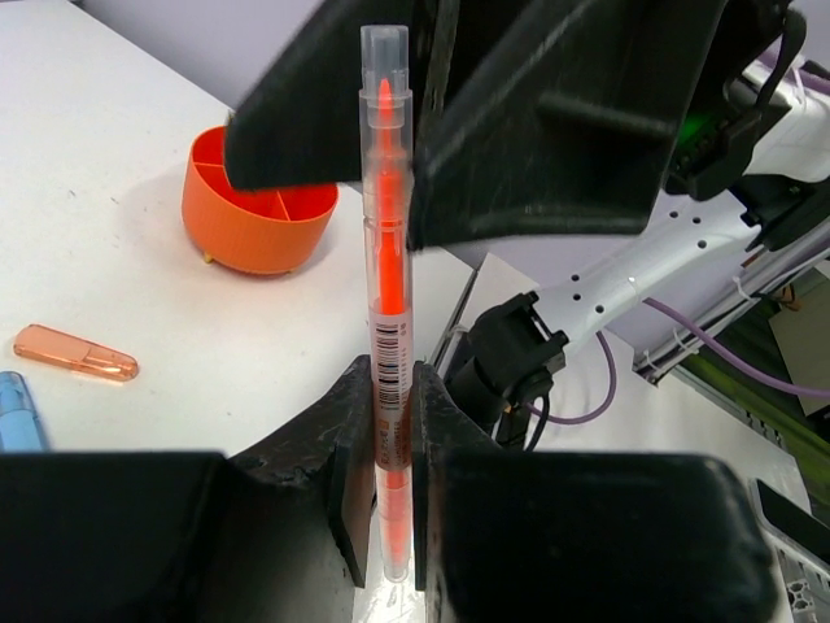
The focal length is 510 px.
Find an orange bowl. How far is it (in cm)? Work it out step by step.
Position in the image: (266, 232)
Edges: (186, 178), (316, 245)
Size in the image = √((316 - 186)² + (245 - 178)²) = 146 px
True size ≈ 13.7 cm
Depth = focal length · true size / size in the image = 510 · 13.7 / 146 = 47.9 cm
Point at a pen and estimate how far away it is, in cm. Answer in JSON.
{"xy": [384, 44], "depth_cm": 8.6}
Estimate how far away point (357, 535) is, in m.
0.10
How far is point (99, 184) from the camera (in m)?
0.52
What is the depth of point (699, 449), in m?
0.72
